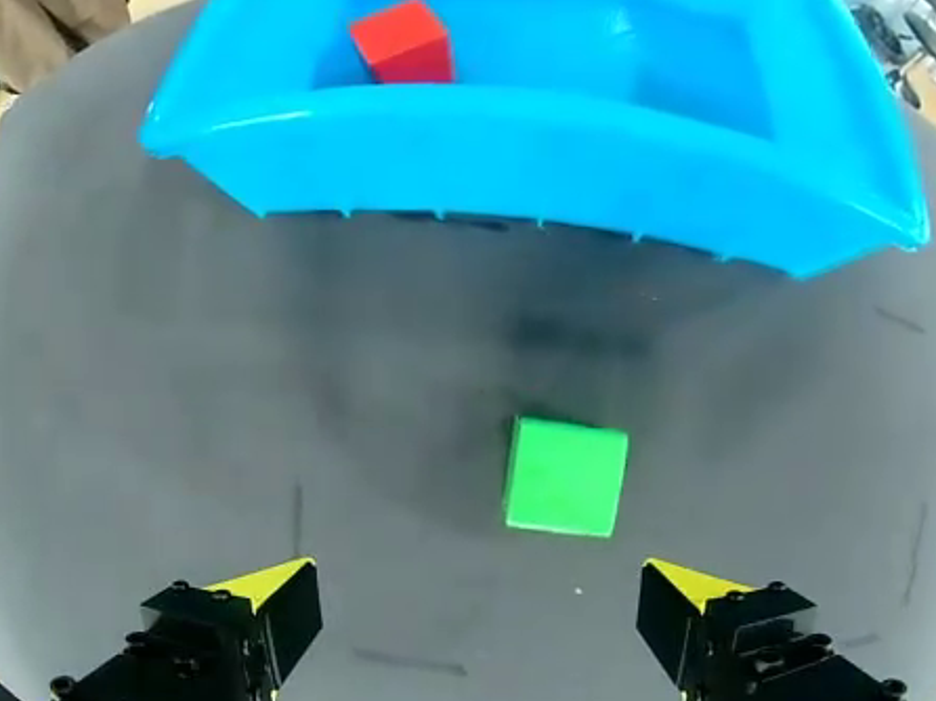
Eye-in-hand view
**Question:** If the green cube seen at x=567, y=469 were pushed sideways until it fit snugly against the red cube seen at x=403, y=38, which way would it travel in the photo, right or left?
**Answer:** left

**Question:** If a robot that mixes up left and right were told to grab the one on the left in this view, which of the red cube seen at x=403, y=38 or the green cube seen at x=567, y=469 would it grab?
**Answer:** the green cube

